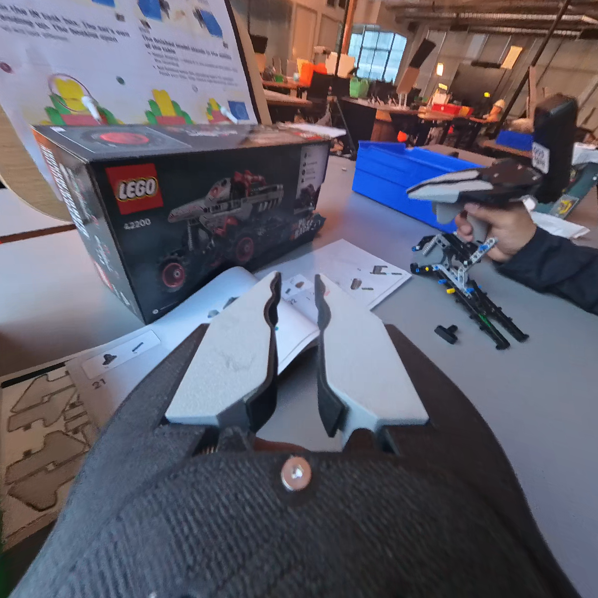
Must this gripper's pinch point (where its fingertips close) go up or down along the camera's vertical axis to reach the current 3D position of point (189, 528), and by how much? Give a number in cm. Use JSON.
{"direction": "down", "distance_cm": 5.4}

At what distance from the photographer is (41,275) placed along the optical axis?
0.856 ft

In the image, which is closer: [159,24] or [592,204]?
[159,24]

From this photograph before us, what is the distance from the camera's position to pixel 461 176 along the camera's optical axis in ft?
1.212

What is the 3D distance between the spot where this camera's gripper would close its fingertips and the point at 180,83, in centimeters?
31.9

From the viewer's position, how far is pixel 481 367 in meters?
0.253

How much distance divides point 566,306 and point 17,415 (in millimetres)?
604

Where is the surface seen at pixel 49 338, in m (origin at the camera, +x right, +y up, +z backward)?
(-0.208, -0.033, -0.209)

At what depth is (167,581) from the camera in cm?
3.8

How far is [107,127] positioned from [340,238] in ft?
1.038

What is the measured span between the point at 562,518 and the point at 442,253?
267 mm

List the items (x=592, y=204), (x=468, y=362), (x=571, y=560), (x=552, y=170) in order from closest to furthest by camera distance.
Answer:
(x=571, y=560)
(x=468, y=362)
(x=552, y=170)
(x=592, y=204)

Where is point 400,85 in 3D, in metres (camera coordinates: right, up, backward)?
(1.142, 2.401, -2.818)

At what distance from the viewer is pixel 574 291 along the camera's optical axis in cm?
35.4

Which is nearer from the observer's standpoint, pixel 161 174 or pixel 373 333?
pixel 373 333

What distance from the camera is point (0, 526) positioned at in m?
0.128

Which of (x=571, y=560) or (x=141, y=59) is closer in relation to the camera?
(x=571, y=560)

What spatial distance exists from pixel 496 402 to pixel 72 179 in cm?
37.7

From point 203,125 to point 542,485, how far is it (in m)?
0.423

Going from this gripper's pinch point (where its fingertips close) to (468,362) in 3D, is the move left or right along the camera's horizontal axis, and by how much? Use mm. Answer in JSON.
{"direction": "right", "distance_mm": 173}

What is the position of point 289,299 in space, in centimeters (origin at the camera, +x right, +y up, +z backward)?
(-1.1, -0.1, -28.2)

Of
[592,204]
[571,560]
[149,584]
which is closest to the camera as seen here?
[149,584]

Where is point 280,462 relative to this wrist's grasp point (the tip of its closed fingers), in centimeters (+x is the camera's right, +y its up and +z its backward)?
(-0.4, -4.9, 10.1)

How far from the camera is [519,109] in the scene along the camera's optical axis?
4306 mm

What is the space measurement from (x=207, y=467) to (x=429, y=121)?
5.134m

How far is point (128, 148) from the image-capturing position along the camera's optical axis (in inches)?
6.68

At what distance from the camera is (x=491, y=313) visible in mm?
307
